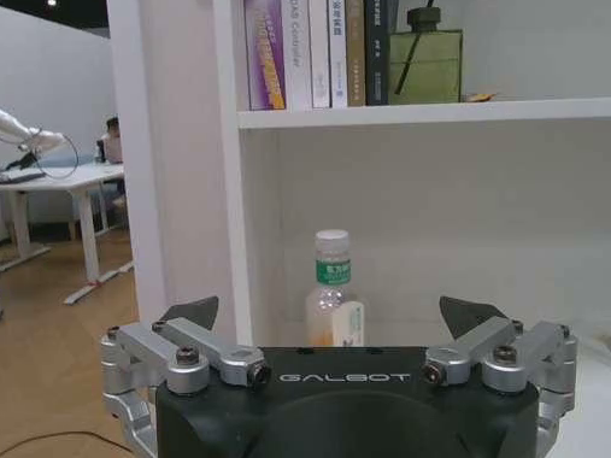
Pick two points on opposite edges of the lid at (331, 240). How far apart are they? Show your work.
True span ≈ 3.7 cm
Endpoints: (316, 240), (348, 240)
Span in pixels = 348 - 316 = 32 px
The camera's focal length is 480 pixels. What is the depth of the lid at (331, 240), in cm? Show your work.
Distance = focal length · true span / span in pixels = 480 · 3.7 / 32 = 55.5 cm
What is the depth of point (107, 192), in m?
4.70
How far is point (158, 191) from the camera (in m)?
0.79
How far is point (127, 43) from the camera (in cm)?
74.8
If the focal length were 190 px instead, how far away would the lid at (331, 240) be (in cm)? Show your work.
Distance = focal length · true span / span in pixels = 190 · 3.7 / 32 = 22.0 cm
